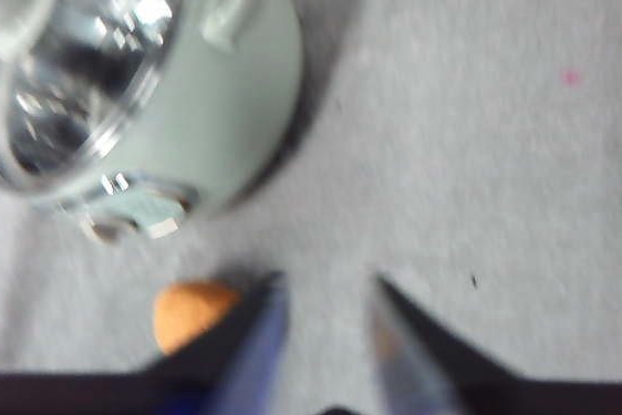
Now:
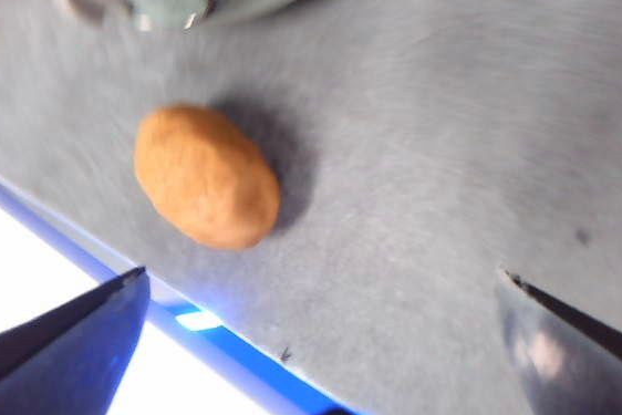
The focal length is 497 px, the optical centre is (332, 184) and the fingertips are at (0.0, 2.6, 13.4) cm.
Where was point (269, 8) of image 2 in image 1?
[228, 197]
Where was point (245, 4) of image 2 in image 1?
[210, 200]
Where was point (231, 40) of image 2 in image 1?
[214, 228]
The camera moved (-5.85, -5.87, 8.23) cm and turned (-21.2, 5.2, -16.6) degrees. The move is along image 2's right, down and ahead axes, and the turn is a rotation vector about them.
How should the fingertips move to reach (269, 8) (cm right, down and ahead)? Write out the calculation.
Match in image 1: (228, 197)
Lens distortion: small
Without the rotation = (228, 197) rotated by (21.2, -5.2, 16.6) degrees = (199, -35)
Disparity in x = 199 - 269 = -70 px
Pixels from centre = 199 - 332 = -133 px
Depth = (focal length * move right - pixels from centre * move ahead) / disparity = (497 * (-5.85) - (-133) * 8.23) / (-70) = (-2907.45 - (-1094.59)) / (-70) = -1812.86 / (-70) = 25.9 cm
Right of the camera = (x - centre x) * depth / focal length = (269 - 332) * 25.9 / 497 = -3.3 cm
Down from the camera = (y - centre y) * depth / focal length = (8 - 184) * 25.9 / 497 = -9.2 cm
From the fingertips = (right, down, depth) - fingertips = (-3.3, -9.2, 25.9) - (0.0, 2.6, 13.4) = (-3.3, -11.8, 12.5) cm
Would the fingertips close on that exact spot? no
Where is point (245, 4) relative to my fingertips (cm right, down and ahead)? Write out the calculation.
Match in image 1: (210, 200)
Lens distortion: small
Without the rotation = (210, 200) rotated by (21.2, -5.2, 16.6) degrees = (179, -38)
Disparity in x = 179 - 245 = -66 px
Pixels from centre = 179 - 332 = -153 px
Depth = (focal length * move right - pixels from centre * move ahead) / disparity = (497 * (-5.85) - (-153) * 8.23) / (-66) = (-2907.45 - (-1259.19)) / (-66) = -1648.26 / (-66) = 25.0 cm
Right of the camera = (x - centre x) * depth / focal length = (245 - 332) * 25.0 / 497 = -4.4 cm
Down from the camera = (y - centre y) * depth / focal length = (4 - 184) * 25.0 / 497 = -9.1 cm
From the fingertips = (right, down, depth) - fingertips = (-4.4, -9.1, 25.0) - (0.0, 2.6, 13.4) = (-4.4, -11.7, 11.6) cm
Would the fingertips close on that exact spot? no
